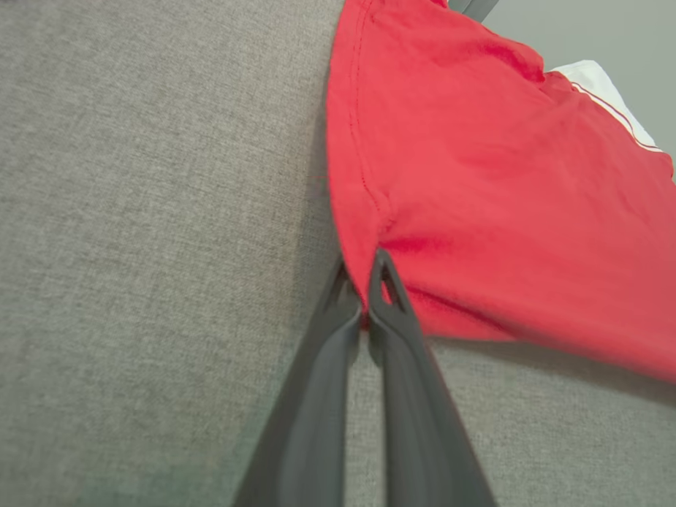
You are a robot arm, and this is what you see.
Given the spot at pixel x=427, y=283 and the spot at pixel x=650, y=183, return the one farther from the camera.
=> The spot at pixel x=650, y=183.
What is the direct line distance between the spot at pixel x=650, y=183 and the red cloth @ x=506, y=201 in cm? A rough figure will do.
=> 21cm.
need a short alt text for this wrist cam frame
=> Gripper pinching corner of red fabric
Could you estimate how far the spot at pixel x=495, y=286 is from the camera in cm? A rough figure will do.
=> 16cm.
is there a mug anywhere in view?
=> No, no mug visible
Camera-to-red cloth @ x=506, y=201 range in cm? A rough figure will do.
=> 20cm.
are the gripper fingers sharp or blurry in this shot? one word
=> Blurry
